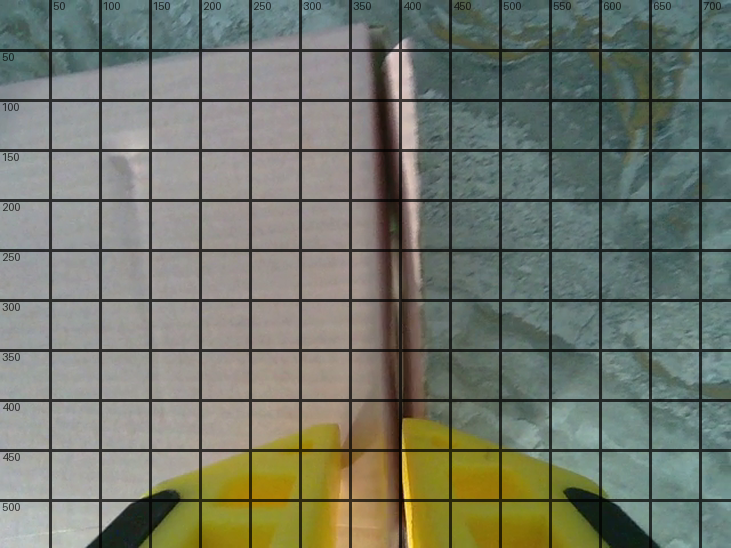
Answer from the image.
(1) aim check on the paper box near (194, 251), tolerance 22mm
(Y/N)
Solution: N
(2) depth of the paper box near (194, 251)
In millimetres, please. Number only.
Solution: 109
